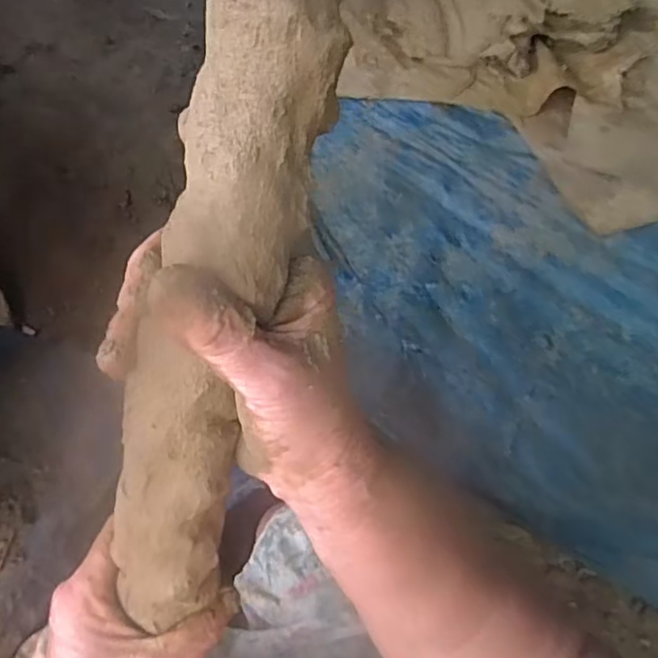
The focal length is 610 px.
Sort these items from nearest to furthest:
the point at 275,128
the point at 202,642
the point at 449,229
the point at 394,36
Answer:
the point at 275,128, the point at 202,642, the point at 394,36, the point at 449,229

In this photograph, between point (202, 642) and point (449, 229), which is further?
point (449, 229)

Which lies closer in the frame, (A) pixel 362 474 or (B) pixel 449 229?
(A) pixel 362 474

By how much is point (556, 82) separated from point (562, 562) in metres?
0.778

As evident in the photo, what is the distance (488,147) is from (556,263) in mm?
153

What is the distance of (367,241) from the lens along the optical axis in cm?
84.5

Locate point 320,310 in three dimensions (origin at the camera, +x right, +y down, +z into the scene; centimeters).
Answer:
(-0.3, -0.7, 22.5)

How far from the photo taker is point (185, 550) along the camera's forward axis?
0.262 metres

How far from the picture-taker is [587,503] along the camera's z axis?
958mm

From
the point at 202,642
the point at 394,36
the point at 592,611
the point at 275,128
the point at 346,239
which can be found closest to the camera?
the point at 275,128

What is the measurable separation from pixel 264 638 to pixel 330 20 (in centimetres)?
53.8

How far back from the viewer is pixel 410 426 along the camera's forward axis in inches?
42.44

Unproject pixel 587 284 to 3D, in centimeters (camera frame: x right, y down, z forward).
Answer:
(28.7, -5.1, 69.7)

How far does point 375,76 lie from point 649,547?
79.1 cm

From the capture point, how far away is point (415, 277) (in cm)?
84.3

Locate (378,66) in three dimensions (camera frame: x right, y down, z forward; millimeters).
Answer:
(54, -287, 660)

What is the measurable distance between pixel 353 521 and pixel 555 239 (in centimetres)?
53.2

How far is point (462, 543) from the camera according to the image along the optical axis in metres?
1.105

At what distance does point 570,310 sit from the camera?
2.409 ft

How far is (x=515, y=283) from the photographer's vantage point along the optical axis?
743 millimetres

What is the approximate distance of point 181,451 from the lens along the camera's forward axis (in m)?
0.230

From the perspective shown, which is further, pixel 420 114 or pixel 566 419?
pixel 566 419

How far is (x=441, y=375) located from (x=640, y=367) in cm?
27.9
